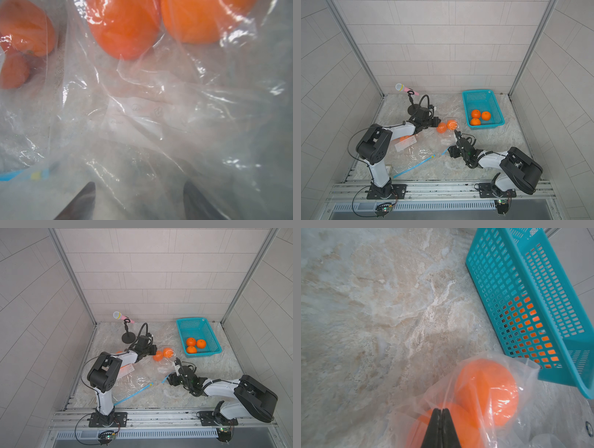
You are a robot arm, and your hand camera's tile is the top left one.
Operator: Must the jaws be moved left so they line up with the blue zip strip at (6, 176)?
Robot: Yep
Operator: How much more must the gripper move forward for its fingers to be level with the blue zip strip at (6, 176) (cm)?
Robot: 6.7 cm
